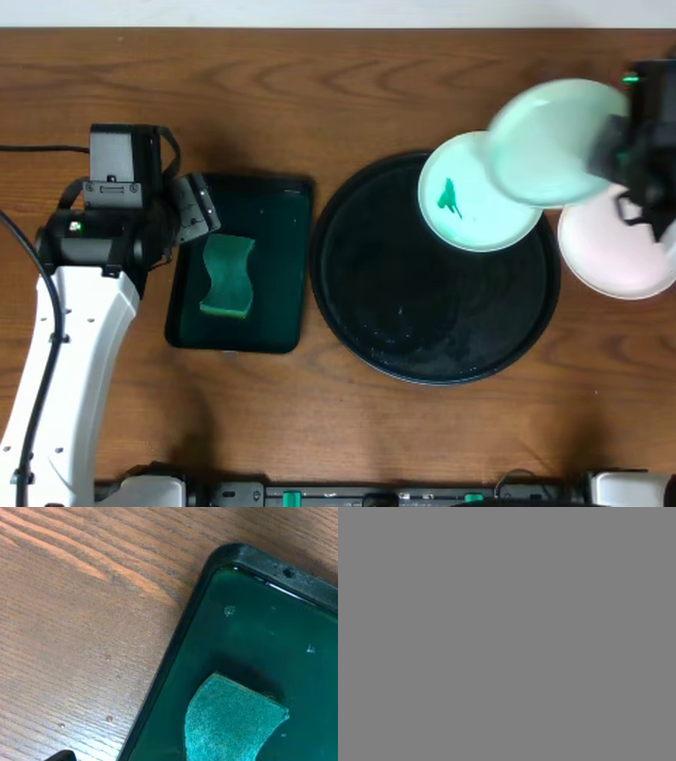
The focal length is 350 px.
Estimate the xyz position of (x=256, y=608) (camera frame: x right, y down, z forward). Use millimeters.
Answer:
(72, -21, 281)

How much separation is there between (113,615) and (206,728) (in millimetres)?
116

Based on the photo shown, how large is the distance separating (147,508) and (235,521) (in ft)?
0.24

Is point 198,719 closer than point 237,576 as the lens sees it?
Yes

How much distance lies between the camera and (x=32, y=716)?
277mm

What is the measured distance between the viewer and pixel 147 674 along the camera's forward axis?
28.0 cm

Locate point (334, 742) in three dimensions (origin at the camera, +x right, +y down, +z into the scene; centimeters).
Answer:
(13.6, 8.9, 26.7)

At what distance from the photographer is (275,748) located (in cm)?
26.8

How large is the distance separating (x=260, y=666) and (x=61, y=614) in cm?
16.4

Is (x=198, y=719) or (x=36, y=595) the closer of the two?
(x=198, y=719)

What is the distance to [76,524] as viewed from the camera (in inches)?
11.62

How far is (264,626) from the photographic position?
0.916ft

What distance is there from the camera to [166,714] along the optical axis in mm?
272

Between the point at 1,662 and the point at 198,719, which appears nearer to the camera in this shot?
the point at 198,719

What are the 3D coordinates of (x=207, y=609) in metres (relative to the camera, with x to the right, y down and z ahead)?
(0.032, -0.019, 0.281)

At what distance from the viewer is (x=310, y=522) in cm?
29.4

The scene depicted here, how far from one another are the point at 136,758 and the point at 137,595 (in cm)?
12.8

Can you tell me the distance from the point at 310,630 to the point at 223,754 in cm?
12.5

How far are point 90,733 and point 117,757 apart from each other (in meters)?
0.03

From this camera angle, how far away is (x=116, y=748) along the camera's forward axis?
0.895ft

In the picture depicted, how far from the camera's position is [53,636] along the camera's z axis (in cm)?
28.4
